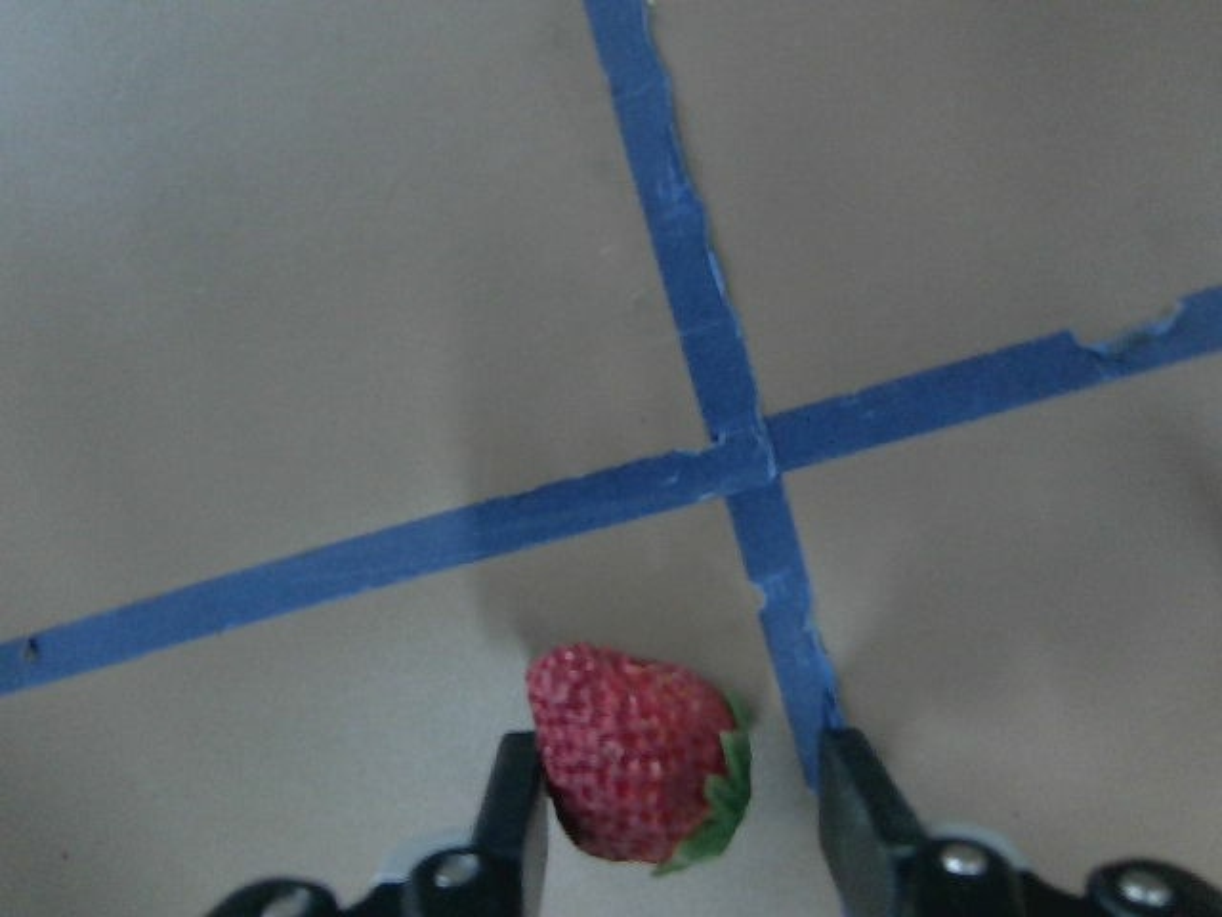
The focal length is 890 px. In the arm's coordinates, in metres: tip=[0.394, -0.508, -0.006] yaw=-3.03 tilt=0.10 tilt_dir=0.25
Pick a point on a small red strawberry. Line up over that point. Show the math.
Small red strawberry: at (642, 744)
Where the gripper would land: (681, 780)
Error right in the picture ≈ -0.005 m
Error up in the picture ≈ 0.018 m
Picture right, in the arm's axes = (cos(yaw), sin(yaw)) = (cos(-3.03), sin(-3.03)) = (-0.994, -0.111)
Picture up, in the arm's axes = (-sin(yaw), cos(yaw)) = (0.111, -0.994)
Move = error right × picture right + error up × picture up = -0.005 × (-0.994, -0.111) + 0.018 × (0.111, -0.994) = (0.007, -0.017) m
Target = tip + move = (0.394, -0.508) + (0.007, -0.017) = (0.401, -0.525) m
Distance to move = √(0.007² + (-0.017)²) = 0.018 m
Lined up already (within 0.02 m)? 0.018 < 0.02, so yes
